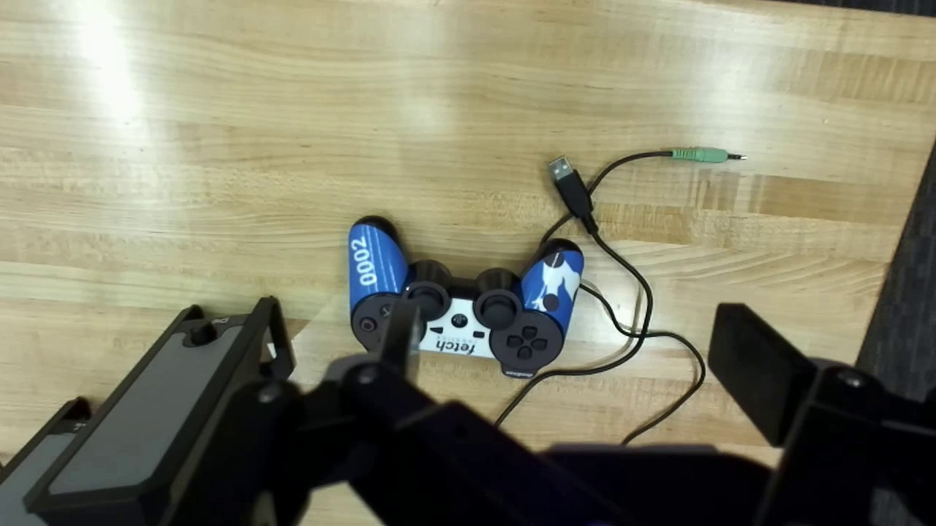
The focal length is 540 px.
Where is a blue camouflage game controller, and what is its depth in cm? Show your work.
Position in the image: (495, 315)
Edge pixels: (349, 285), (571, 312)
Apparent size = √((571 − 349)² + (312 − 285)²) = 224 px
True size ≈ 14.0 cm
Depth = focal length × true size / apparent size = 540 × 14.0 / 224 = 33.8 cm
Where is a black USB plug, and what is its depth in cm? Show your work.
Position in the image: (570, 185)
Edge pixels: (556, 158), (594, 233)
Apparent size = √((594 − 556)² + (233 − 158)²) = 84 px
True size ≈ 5.6 cm
Depth = focal length × true size / apparent size = 540 × 5.6 / 84 = 36.0 cm
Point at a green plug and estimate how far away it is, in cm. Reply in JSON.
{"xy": [693, 154], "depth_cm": 34.7}
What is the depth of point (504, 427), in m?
0.418
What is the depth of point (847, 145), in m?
0.356
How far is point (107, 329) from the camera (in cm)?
38.3
